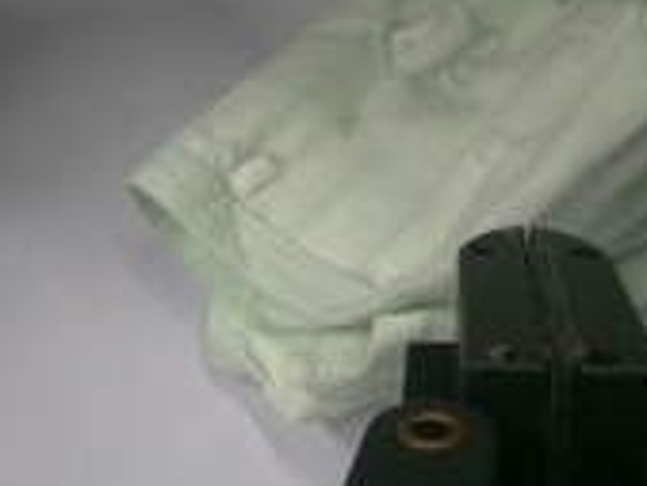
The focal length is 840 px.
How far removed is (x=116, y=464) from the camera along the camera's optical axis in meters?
0.17

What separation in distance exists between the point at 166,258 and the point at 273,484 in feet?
0.19

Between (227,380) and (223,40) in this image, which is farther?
(223,40)

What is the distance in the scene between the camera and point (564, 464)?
0.234 feet

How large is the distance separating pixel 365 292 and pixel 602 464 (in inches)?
3.14

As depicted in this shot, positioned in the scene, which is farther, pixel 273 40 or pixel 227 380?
pixel 273 40

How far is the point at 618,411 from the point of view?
2.72 inches

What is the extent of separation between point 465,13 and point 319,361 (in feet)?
0.25

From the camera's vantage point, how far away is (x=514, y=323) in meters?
0.08

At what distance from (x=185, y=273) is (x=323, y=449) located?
52 millimetres

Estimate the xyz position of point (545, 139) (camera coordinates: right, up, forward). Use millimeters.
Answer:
(40, 18, 144)

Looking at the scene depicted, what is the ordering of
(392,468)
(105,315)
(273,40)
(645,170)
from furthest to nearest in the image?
(273,40) > (105,315) > (645,170) > (392,468)

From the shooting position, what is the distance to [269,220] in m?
0.16

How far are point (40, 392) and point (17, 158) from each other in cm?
6.7

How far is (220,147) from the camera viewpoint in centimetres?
16.4

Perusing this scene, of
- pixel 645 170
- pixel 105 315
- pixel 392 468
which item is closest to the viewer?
pixel 392 468

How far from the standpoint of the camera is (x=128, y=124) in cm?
21.2

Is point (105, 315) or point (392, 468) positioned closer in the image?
point (392, 468)

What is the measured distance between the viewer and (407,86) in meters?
0.17

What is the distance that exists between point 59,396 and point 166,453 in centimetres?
2.9

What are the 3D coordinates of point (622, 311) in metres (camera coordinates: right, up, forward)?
(0.029, -0.007, 0.078)

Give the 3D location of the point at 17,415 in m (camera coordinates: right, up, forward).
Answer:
(-0.061, -0.035, 0.178)

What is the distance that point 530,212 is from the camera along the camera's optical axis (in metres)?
0.14
